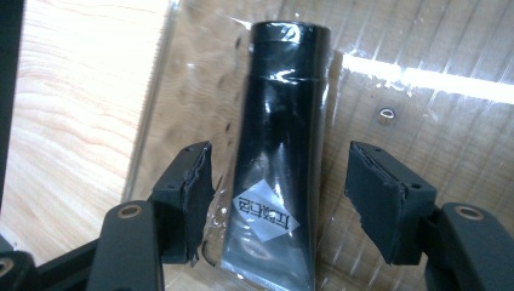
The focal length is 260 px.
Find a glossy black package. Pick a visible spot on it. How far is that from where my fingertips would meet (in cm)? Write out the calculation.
Where the fingertips would meet: at (277, 160), depth ~ 11.2 cm
Glossy black package: at (270, 239), depth ~ 12.2 cm
Forward = object depth - fingertip depth = 12.2 - 11.2 = 1.0 cm
Right of the fingertips ~ -0.2 cm
Down from the fingertips ~ 3.7 cm
Distance = sqrt(forward**2 + right**2 + down**2) = sqrt(1.0**2 + (-0.2)**2 + 3.7**2) = 3.8 cm
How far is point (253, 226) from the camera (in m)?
0.124
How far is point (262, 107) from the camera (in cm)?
11.6
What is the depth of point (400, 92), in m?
0.126
